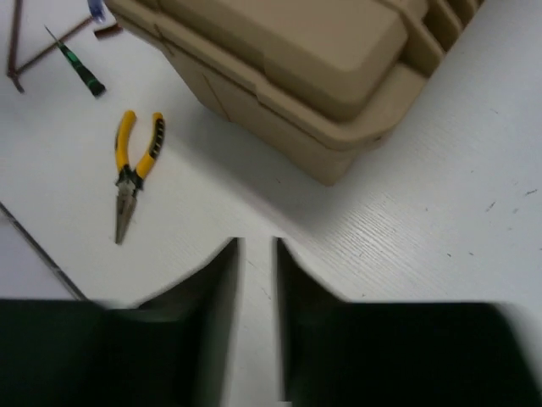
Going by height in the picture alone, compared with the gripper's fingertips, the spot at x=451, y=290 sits lower.
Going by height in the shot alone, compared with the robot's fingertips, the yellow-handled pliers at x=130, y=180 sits higher.
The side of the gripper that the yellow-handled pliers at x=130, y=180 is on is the left.
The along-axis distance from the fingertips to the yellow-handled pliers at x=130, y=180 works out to 19.4 cm.
